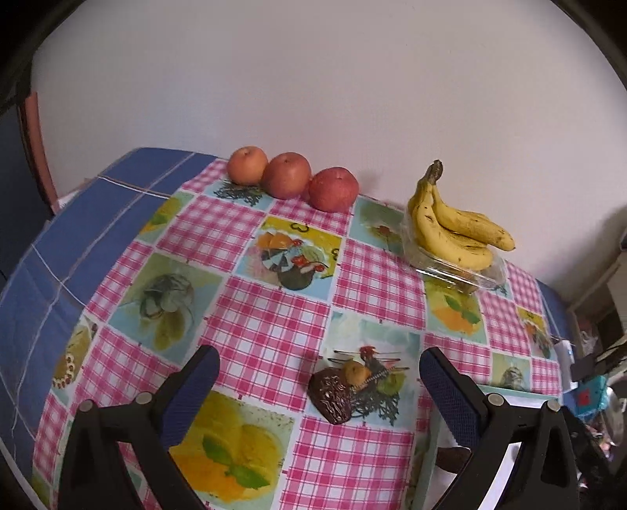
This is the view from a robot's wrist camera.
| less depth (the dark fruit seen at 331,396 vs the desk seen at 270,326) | The dark fruit. |
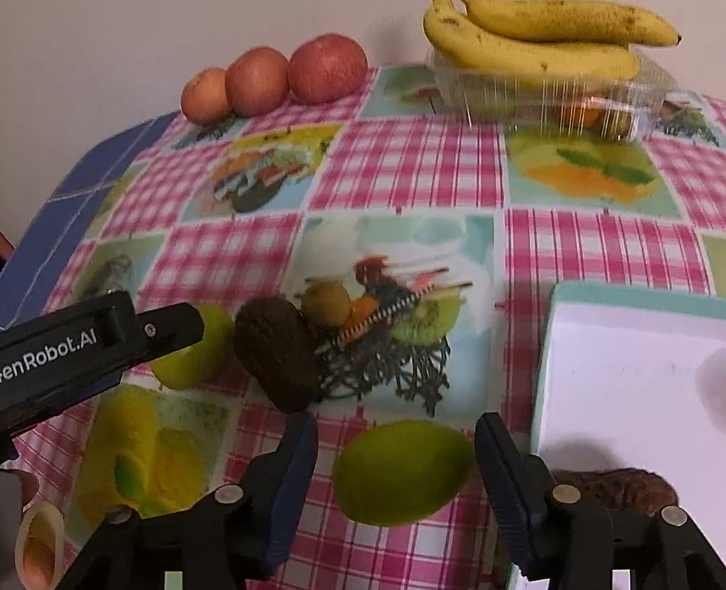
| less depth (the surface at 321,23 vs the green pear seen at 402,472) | The green pear seen at 402,472. |
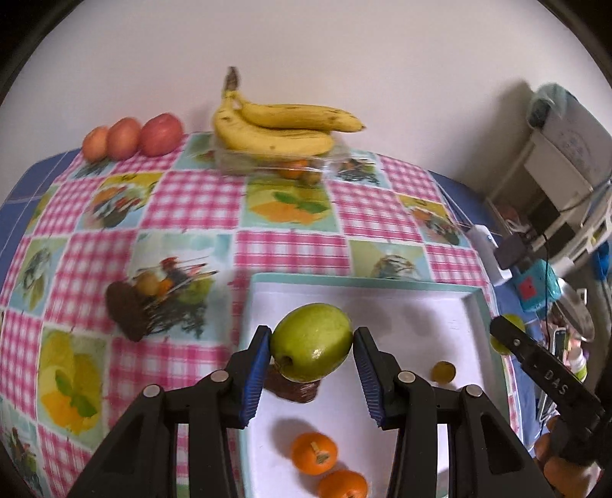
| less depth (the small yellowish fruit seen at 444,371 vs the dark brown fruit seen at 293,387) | The dark brown fruit. |
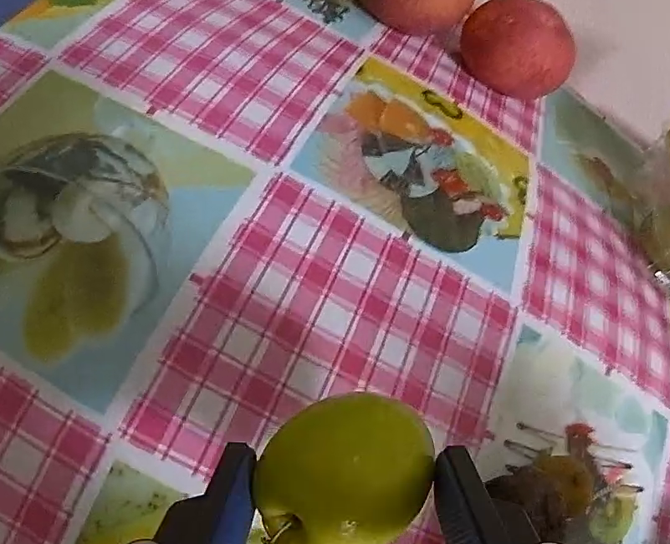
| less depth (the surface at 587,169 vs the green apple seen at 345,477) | The green apple seen at 345,477. |
